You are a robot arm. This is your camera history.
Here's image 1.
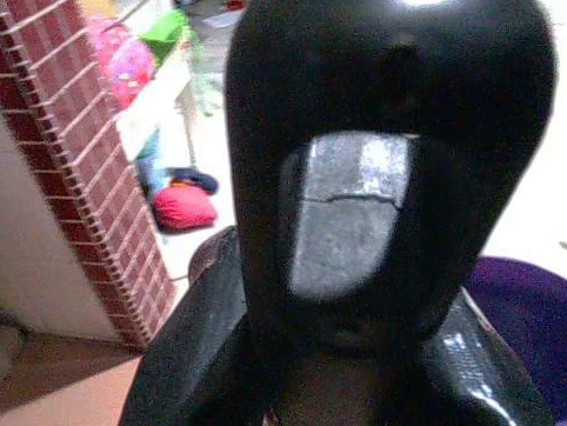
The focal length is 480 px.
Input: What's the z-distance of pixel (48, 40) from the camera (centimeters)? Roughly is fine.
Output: 62
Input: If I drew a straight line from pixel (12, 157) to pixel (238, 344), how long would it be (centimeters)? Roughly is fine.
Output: 73
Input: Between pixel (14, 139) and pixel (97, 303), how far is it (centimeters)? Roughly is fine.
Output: 37
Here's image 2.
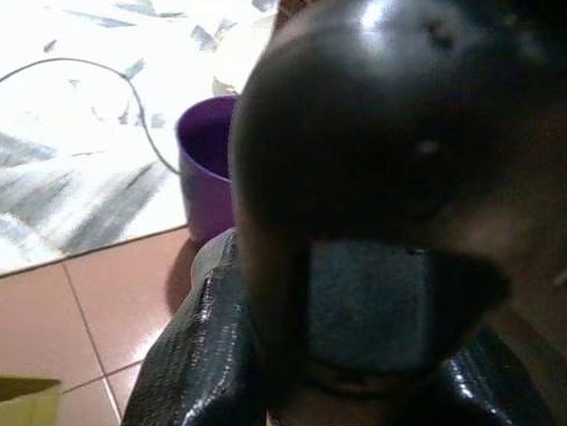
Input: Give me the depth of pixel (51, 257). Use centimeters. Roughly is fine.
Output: 96
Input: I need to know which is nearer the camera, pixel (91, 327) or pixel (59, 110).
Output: pixel (91, 327)
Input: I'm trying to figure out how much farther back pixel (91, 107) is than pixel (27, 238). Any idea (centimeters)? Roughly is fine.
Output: 35
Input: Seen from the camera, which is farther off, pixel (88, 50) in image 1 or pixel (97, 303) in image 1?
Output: pixel (97, 303) in image 1
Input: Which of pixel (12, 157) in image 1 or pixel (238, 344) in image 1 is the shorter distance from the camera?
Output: pixel (238, 344) in image 1
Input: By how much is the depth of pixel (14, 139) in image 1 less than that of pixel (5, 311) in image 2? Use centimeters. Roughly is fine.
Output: 22
